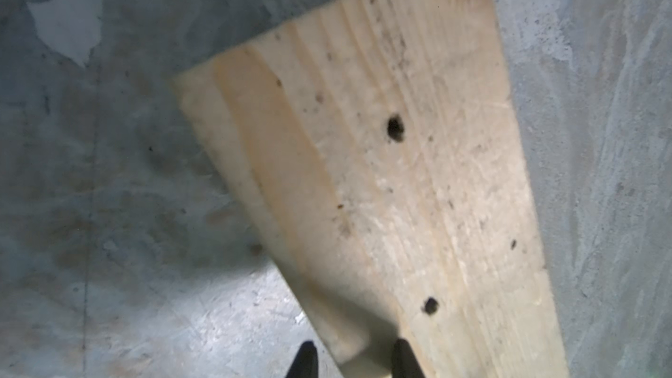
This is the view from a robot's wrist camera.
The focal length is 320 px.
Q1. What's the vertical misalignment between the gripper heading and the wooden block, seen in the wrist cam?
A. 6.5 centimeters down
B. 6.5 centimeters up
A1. B.

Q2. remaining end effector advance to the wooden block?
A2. 0.8 centimeters

